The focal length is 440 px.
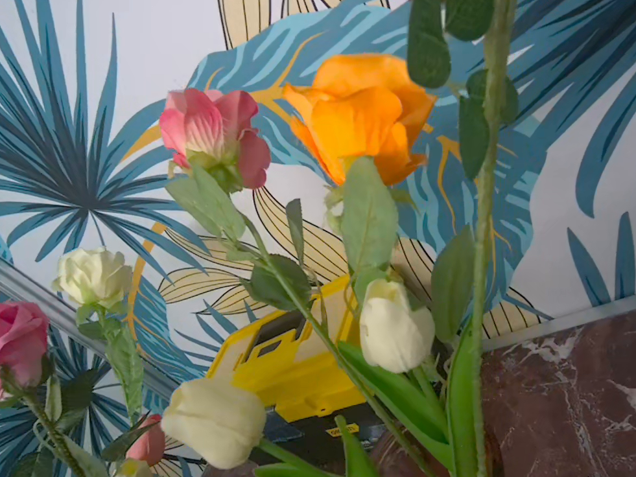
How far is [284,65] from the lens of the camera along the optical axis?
466mm

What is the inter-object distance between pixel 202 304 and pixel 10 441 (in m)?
0.399

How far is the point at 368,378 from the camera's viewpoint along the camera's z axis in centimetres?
22.8

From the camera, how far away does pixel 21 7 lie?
53.6 centimetres

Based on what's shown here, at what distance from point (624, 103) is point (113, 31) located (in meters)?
0.518

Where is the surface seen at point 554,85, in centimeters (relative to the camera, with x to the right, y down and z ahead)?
(21.4, -12.8, 37.9)

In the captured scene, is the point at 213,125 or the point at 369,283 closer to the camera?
the point at 369,283

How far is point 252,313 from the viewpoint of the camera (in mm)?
747

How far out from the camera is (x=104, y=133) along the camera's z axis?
0.610 meters

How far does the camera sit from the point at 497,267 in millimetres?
514

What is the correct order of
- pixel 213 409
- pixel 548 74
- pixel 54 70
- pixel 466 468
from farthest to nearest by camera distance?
pixel 54 70 > pixel 548 74 > pixel 466 468 > pixel 213 409

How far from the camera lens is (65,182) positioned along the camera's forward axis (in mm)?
692

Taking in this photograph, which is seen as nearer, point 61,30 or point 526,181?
point 526,181

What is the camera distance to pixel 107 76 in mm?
553

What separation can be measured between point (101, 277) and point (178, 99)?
25.5 cm

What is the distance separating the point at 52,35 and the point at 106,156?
141mm

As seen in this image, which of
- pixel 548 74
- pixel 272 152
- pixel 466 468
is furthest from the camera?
pixel 272 152

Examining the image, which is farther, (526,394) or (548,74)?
(526,394)

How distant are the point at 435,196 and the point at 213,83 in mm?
272

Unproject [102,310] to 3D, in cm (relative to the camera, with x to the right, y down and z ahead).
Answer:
(-23.8, 7.8, 52.1)

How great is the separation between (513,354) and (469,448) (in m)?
0.333

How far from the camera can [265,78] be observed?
482 mm

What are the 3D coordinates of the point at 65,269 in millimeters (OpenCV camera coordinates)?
(-267, 33, 505)
